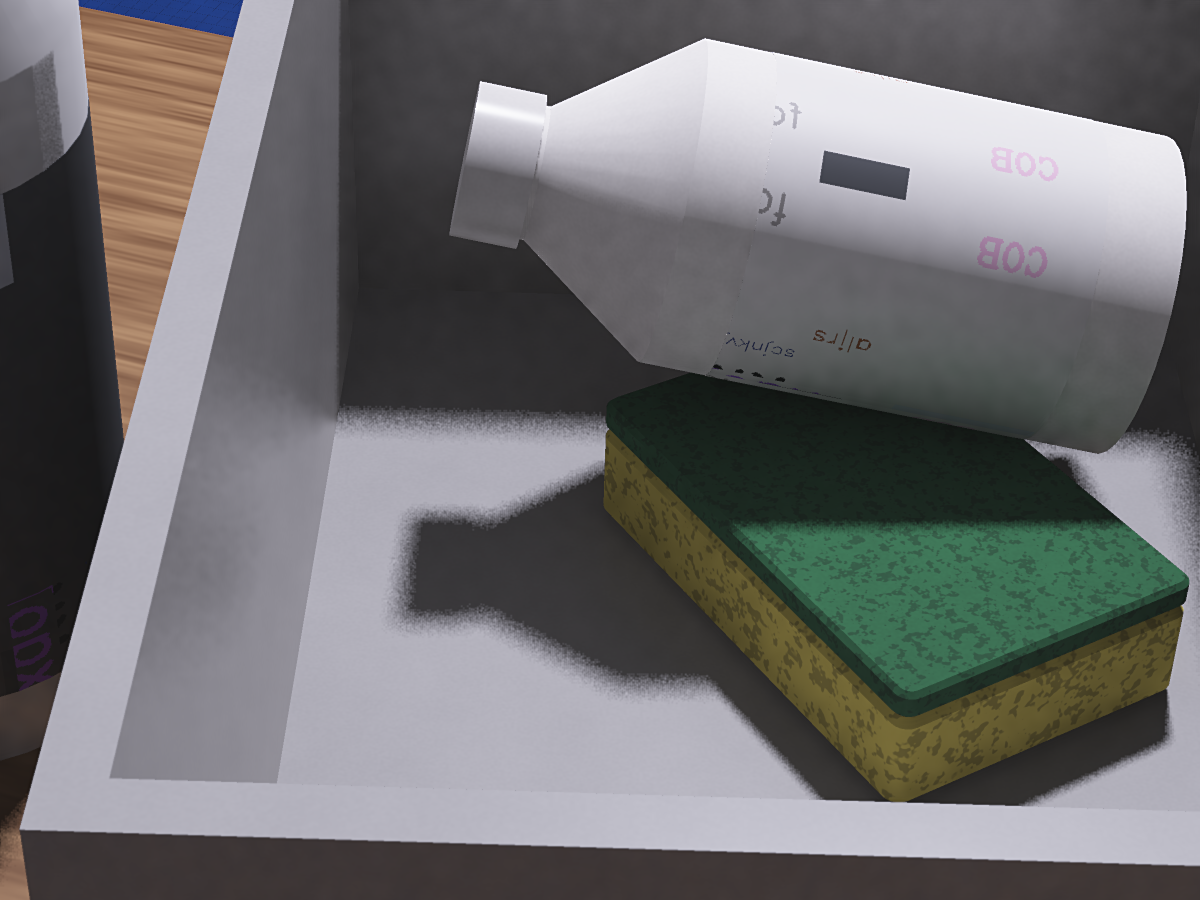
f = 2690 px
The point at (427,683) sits twenty inches from the camera.
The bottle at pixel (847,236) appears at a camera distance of nineteen inches.
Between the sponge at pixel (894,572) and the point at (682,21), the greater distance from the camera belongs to the point at (682,21).
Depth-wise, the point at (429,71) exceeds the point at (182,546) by eight inches.
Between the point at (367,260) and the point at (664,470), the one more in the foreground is the point at (664,470).
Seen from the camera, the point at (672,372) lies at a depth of twenty-three inches.
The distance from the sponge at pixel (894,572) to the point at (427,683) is four inches.
